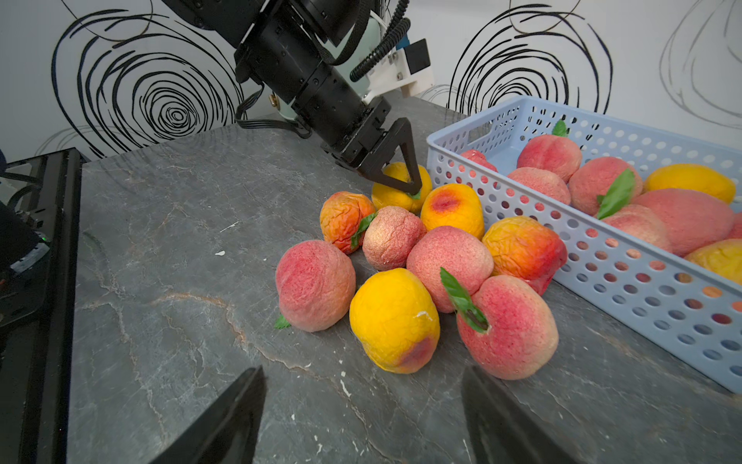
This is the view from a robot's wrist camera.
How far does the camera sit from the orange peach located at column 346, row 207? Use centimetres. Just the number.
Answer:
27.5
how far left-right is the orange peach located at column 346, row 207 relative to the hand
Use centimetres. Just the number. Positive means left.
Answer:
+2.0
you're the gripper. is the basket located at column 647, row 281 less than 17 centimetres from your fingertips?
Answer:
No.
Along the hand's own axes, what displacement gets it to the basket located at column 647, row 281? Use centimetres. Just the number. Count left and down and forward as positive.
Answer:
[-22.8, +3.9, +10.9]
